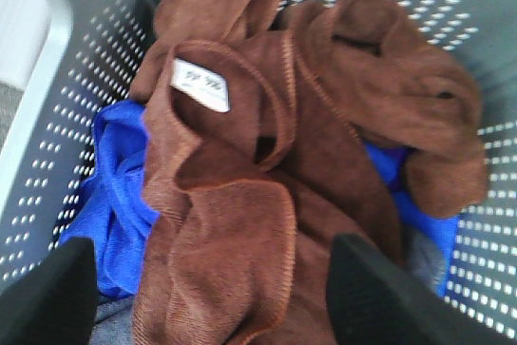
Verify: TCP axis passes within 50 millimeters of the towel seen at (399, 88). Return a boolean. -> False
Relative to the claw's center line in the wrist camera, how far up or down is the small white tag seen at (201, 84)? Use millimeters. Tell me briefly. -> Looks like 15 millimeters up.
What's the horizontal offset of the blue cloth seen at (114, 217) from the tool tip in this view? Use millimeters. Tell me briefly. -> Roughly 59 millimeters to the left.
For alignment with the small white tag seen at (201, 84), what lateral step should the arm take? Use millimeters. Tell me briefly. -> About 3 millimeters to the left.
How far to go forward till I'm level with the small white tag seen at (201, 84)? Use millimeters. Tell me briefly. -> About 141 millimeters.
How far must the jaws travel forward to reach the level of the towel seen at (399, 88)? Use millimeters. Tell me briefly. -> The towel seen at (399, 88) is 163 millimeters ahead.
